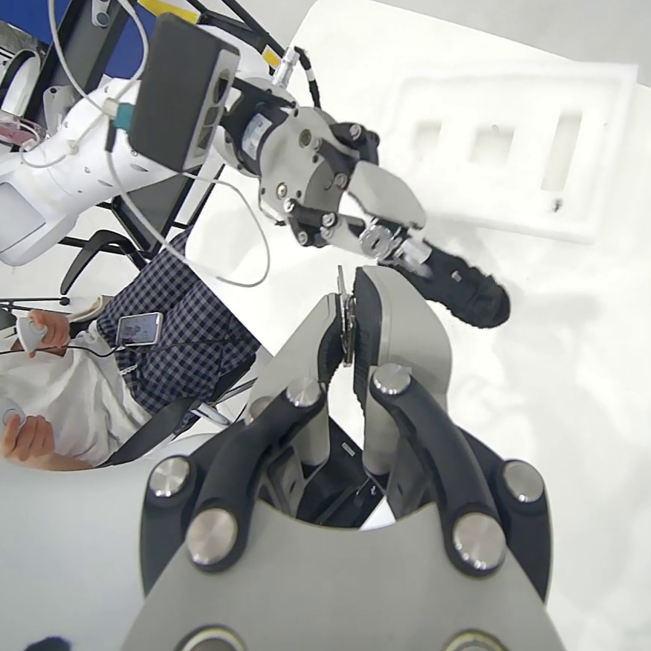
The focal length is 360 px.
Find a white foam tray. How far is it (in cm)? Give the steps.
Location: (470, 137)
Edge pixels: (384, 118), (616, 155)
Size in the image = √((616 − 384)² + (155 − 118)²) = 235 px
Real size ≈ 31.3 cm
Distance = focal length × real size ÷ size in the image = 360 × 31.3 ÷ 235 = 47.9 cm
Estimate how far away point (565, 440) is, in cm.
41.6
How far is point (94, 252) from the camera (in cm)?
90.0
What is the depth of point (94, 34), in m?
0.77
